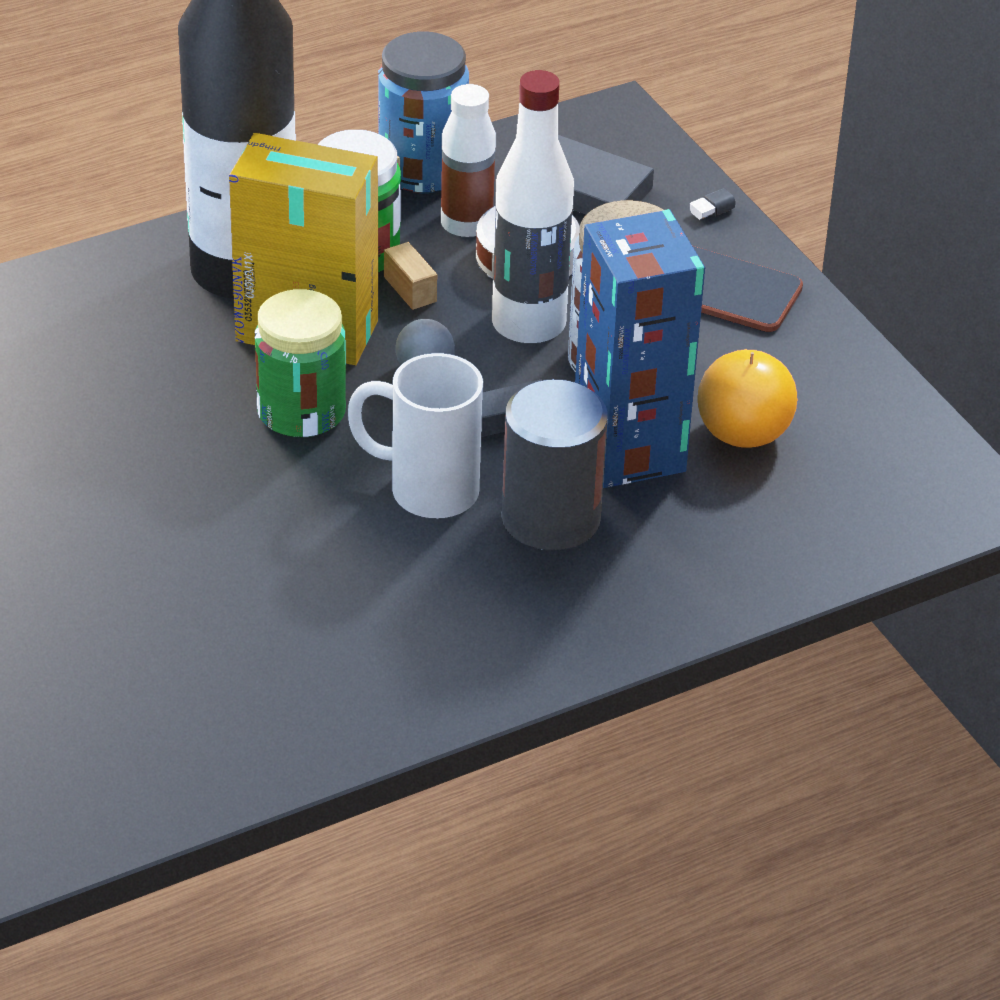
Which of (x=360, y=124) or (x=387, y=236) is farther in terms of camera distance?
(x=360, y=124)

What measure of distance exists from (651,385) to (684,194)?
1.247 ft

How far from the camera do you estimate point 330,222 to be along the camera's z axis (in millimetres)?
2288

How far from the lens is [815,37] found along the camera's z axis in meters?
3.913

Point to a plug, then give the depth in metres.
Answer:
(713,204), 2.526 metres

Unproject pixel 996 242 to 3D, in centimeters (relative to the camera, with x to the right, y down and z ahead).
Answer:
(44.3, -23.0, 268.4)

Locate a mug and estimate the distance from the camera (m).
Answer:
(429, 433), 2.193 m

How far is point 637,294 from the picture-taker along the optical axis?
215.8 cm

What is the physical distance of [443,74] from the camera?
246.9cm

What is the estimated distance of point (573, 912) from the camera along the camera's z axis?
2.818 m

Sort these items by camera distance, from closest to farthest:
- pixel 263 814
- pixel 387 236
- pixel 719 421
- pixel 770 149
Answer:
pixel 263 814
pixel 719 421
pixel 387 236
pixel 770 149

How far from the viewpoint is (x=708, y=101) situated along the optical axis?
379.9 centimetres

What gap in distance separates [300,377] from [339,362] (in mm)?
34

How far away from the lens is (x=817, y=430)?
2335mm

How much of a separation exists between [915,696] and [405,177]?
852 mm

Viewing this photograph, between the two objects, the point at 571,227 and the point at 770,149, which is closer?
the point at 571,227

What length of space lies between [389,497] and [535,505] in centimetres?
13.0

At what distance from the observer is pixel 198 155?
2.353 metres

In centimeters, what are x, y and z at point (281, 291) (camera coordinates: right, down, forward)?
(-17.0, -16.3, 234.7)
